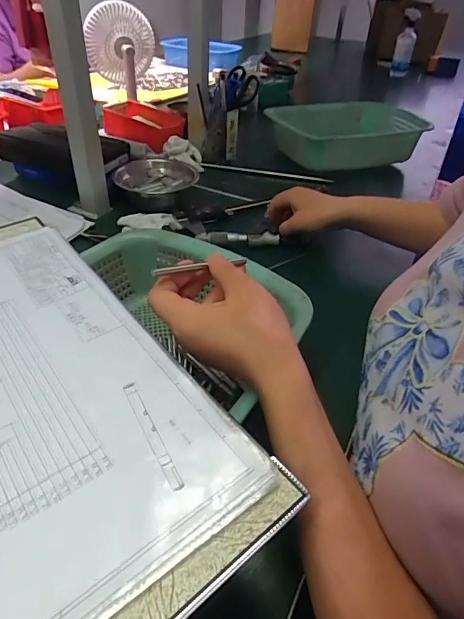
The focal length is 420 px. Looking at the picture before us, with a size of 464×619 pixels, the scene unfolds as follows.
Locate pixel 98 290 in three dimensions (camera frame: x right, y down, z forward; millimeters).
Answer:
(-101, -14, 320)

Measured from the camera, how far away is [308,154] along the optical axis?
79.8cm

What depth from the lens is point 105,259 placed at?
41.4 centimetres

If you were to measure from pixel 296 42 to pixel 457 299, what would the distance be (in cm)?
195.1

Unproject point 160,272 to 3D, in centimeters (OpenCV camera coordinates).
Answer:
(-5.0, -2.6, 29.6)

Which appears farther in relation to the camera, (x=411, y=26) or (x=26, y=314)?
(x=411, y=26)

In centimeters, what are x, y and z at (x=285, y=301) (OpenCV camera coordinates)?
(4.8, -0.7, 37.8)

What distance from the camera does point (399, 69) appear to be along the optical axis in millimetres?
1512

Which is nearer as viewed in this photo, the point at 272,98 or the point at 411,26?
the point at 272,98

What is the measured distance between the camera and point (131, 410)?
242 mm

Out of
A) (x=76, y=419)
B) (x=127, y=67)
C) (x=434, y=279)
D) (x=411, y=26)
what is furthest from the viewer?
(x=411, y=26)

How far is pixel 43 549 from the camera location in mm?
186

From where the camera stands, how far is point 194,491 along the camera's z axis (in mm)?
207

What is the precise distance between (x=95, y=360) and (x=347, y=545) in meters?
0.18

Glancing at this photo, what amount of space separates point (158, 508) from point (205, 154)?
715mm

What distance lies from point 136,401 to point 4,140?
593 millimetres

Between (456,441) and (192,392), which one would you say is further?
(192,392)

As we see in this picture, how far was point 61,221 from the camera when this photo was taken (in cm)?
58.7

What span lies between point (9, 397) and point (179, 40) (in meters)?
1.62

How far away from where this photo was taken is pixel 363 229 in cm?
52.7

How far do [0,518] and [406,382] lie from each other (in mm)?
229

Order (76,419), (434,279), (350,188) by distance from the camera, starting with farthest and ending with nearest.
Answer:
(350,188) > (434,279) > (76,419)

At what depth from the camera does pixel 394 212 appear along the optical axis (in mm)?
500
